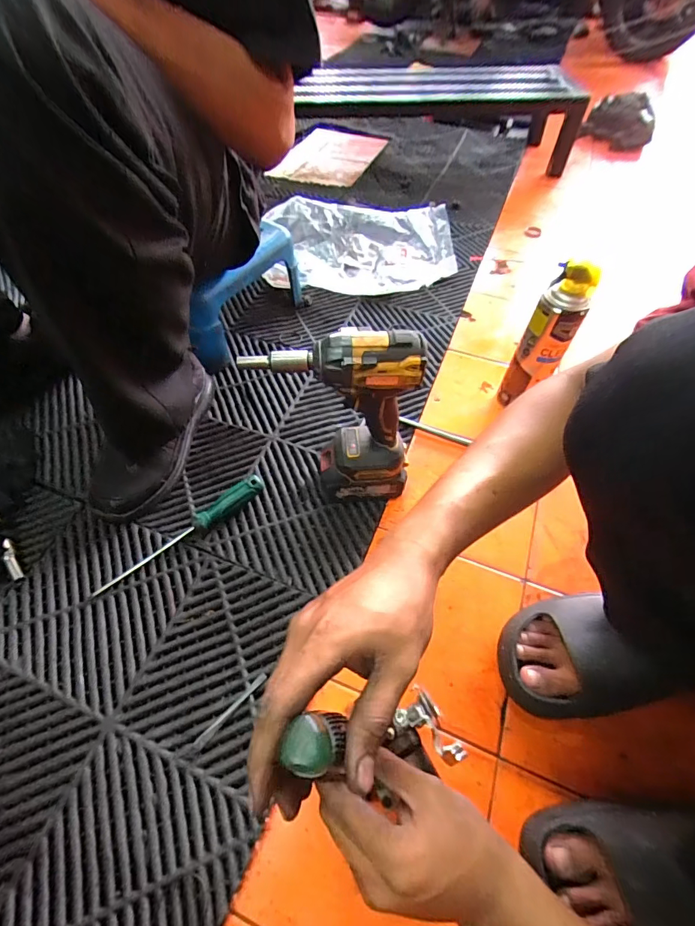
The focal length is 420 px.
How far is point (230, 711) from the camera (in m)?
0.446
